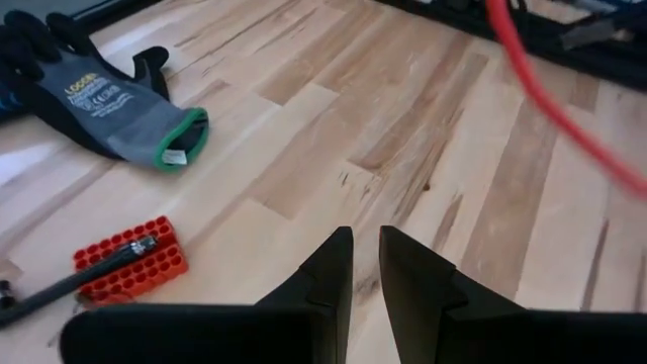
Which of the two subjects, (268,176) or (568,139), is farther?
(568,139)

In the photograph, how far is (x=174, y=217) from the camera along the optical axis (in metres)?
0.263

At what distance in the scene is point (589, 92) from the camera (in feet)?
1.306

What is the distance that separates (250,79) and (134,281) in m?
0.246

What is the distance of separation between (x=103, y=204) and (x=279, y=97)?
195 mm

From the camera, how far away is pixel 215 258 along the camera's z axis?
245mm

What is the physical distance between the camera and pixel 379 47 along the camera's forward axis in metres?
0.429

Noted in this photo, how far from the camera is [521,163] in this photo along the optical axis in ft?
1.056

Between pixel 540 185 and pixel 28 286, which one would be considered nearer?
pixel 28 286

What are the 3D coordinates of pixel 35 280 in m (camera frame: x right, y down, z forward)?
(-0.204, 0.067, 0.228)

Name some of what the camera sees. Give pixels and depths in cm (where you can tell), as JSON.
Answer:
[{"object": "red bit holder", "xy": [136, 268], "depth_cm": 22.5}, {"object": "blurred red strand", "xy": [540, 97]}, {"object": "green cuff", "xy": [165, 151], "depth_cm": 28.0}]

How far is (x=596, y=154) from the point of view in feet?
1.099

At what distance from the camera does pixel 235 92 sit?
0.358m

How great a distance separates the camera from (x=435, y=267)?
73 millimetres

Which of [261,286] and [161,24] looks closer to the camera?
[261,286]

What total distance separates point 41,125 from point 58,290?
19.1cm

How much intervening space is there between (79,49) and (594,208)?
0.513 metres

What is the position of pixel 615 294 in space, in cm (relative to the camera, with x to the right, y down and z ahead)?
(22.0, 8.3, 24.7)
